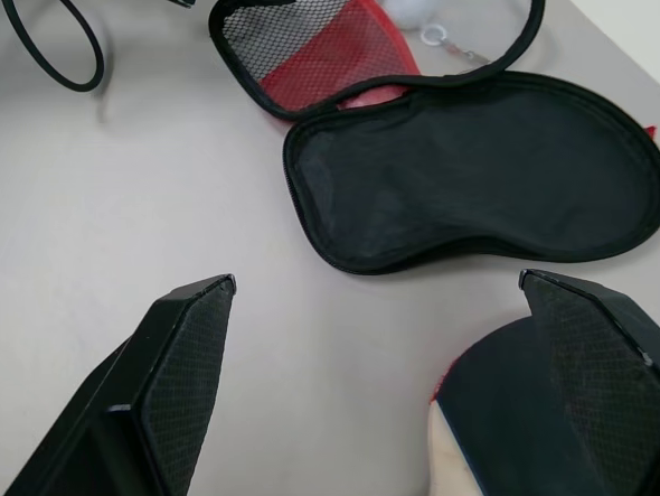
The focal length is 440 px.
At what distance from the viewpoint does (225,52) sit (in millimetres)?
311

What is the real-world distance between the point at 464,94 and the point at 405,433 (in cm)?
23.6

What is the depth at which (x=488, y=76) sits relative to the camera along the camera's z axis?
32.2 cm

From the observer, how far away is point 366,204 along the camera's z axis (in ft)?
0.87

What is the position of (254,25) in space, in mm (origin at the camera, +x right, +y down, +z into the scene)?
(-55, -161, 318)

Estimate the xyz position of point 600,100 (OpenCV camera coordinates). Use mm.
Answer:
(200, -110, 324)

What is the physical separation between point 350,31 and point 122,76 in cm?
16.3

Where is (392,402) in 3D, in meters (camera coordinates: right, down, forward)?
(0.030, 0.074, 0.211)

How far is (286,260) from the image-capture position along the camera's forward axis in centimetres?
24.6

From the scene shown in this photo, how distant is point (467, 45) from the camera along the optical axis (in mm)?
358

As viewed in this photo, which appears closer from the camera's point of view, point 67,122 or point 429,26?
point 67,122

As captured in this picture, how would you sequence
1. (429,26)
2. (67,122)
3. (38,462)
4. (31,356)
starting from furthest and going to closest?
1. (429,26)
2. (67,122)
3. (31,356)
4. (38,462)

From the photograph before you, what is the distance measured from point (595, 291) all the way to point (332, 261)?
0.17 meters

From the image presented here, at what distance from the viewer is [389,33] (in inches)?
12.64

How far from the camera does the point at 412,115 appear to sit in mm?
304

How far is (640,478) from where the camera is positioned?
6.5 centimetres

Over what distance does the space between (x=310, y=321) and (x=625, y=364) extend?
17.1 cm

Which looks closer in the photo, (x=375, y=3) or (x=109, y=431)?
(x=109, y=431)

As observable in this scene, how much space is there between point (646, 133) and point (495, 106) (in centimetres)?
11.1

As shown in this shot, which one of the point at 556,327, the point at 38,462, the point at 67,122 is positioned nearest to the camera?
the point at 38,462

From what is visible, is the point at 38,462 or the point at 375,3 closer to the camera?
the point at 38,462

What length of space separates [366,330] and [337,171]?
4.06 inches

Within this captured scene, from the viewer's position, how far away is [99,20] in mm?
320
